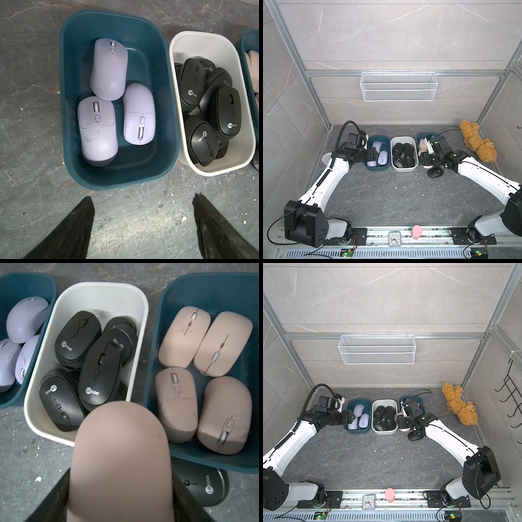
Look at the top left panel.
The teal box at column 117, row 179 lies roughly 0.130 meters from the fingertips.
